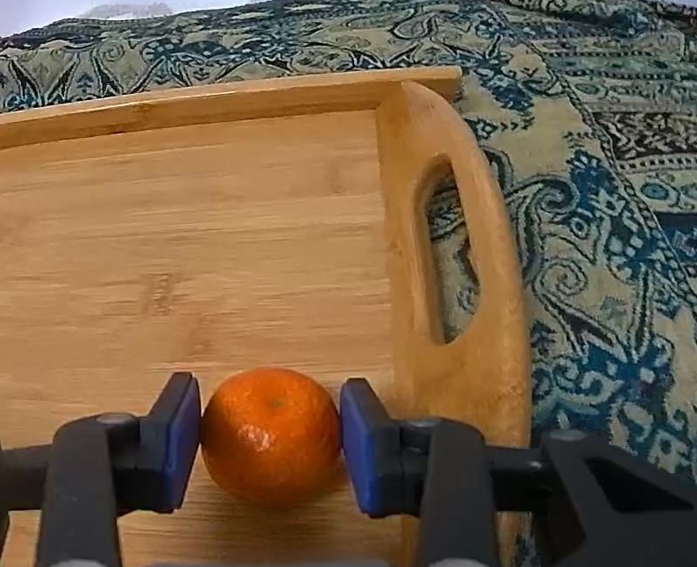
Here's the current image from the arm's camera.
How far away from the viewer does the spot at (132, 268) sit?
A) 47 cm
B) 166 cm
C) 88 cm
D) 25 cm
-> D)
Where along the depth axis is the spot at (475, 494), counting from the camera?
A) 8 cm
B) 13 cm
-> A)
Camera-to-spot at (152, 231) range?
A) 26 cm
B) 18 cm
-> A)
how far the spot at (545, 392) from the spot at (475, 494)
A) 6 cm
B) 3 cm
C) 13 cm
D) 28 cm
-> C)
